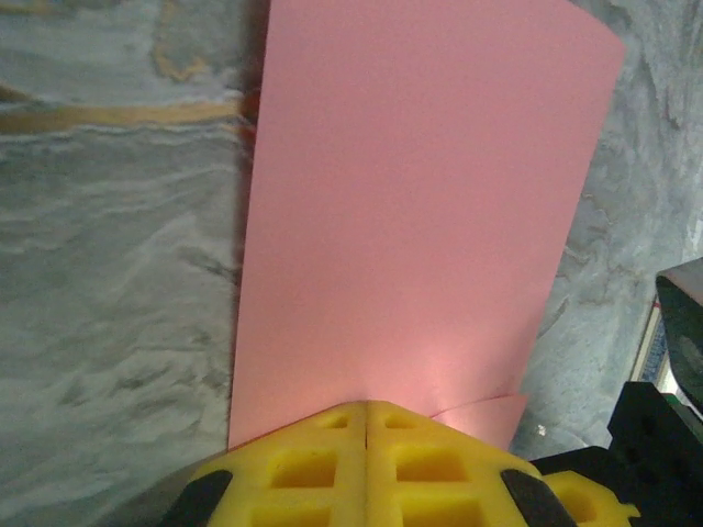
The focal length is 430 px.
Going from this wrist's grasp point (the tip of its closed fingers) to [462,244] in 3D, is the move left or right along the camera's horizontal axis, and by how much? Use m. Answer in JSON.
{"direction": "right", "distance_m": 0.023}

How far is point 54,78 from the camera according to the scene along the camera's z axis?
0.145ft

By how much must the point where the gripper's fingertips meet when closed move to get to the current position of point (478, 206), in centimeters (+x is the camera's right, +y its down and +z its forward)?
(2.7, -4.8, 0.7)

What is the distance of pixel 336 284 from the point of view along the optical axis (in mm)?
76

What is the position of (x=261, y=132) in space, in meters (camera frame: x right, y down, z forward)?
(-0.013, -0.018, 0.060)

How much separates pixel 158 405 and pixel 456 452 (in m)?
0.05

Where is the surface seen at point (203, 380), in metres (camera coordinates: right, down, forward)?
(-0.023, 0.018, 0.065)

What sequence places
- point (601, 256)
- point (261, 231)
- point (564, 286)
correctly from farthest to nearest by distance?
point (601, 256) > point (564, 286) > point (261, 231)

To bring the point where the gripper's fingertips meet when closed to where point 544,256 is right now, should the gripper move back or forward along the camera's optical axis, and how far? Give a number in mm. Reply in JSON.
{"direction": "forward", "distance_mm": 40}

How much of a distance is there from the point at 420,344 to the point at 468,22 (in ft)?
0.22

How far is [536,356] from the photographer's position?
0.16 meters

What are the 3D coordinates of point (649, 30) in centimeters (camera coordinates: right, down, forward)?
(10.4, -8.3, 15.1)

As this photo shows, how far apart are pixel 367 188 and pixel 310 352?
0.101 ft

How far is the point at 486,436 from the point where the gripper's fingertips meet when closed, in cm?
6.4

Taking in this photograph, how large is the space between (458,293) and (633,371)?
238mm

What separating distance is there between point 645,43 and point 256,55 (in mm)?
158

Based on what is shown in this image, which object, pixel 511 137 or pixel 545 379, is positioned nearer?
pixel 511 137

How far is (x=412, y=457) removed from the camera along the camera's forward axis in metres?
0.07

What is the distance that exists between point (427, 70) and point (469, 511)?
71 mm

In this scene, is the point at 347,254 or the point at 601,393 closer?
the point at 347,254

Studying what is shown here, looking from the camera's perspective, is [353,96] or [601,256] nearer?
[353,96]

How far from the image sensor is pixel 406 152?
0.08 meters

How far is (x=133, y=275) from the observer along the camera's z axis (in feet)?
0.18

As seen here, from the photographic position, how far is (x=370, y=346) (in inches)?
3.42

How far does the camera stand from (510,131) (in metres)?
0.10

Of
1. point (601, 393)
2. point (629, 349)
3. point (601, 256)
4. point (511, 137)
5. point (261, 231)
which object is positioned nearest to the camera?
point (261, 231)

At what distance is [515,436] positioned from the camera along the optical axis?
0.16m
